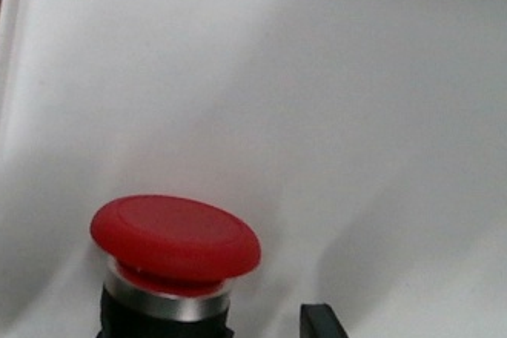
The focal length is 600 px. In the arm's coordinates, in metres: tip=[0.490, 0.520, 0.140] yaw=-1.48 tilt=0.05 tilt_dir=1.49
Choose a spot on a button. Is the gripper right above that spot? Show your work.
Button: pixel (168, 308)
Spot straight below the gripper: (145, 243)
Offset right in the picture ≈ 0.009 m
Offset up in the picture ≈ -0.024 m
Picture right, in the arm's axes = (cos(yaw), sin(yaw)) = (cos(-1.48), sin(-1.48)) = (0.091, -0.996)
Picture up, in the arm's axes = (-sin(yaw), cos(yaw)) = (0.996, 0.091)
Move = offset right * picture right + offset up * picture up = 0.009 * (0.091, -0.996) + (-0.024) * (0.996, 0.091) = (-0.023, -0.011) m
Goal = tip + move = (0.490, 0.520) + (-0.023, -0.011) = (0.467, 0.509) m
Distance to move = sqrt((-0.023)^2 + (-0.011)^2) = 0.025 m
Lined up (within 0.02 m)? 0.025 >= 0.02, so no
